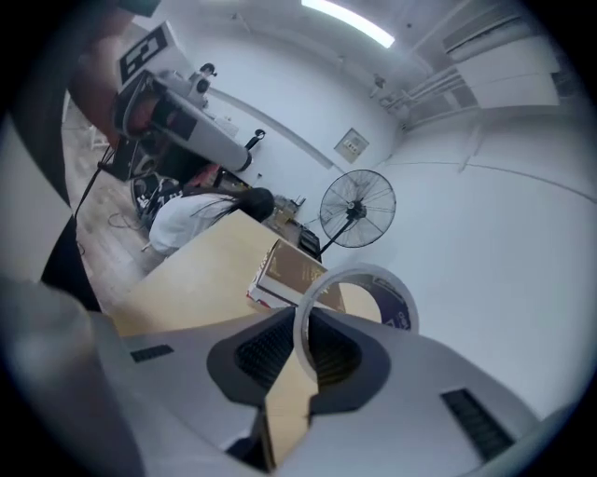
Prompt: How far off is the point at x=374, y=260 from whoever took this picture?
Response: 131.0 cm

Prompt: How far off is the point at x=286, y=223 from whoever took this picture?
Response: 283.3 cm

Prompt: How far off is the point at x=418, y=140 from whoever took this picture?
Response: 161.8 cm

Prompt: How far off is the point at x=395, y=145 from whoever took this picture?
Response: 217.2 cm

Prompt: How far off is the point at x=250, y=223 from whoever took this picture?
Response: 52.7 cm

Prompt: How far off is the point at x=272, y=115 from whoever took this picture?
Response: 215.1 cm

